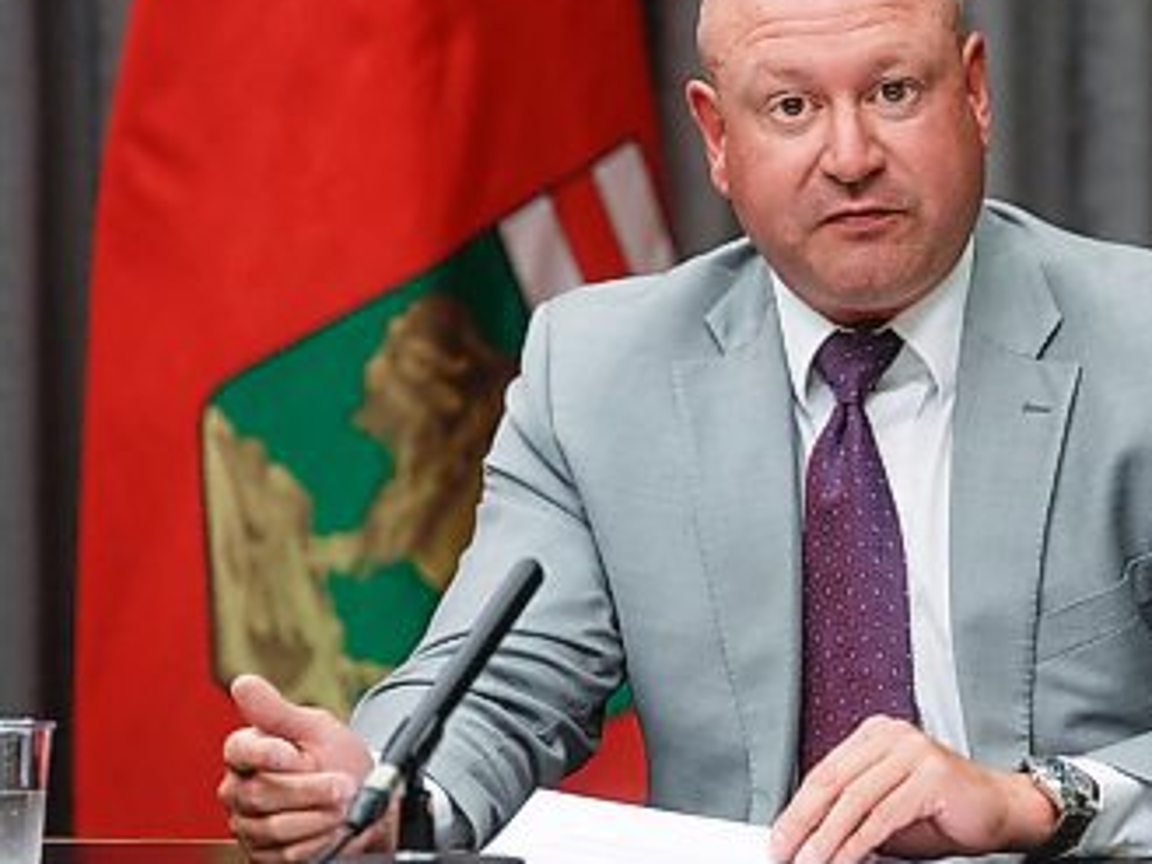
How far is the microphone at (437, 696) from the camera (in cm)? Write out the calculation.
Edge pixels: (540, 564), (353, 828)
Real span parallel to the image plane ≈ 19.7 cm
Span in the image = √((540 − 353)² + (828 − 564)²) = 324 px
Focal length ≈ 6430 px
Distance = focal length × real span / span in the image = 6430 × 19.7 / 324 = 391.0 cm
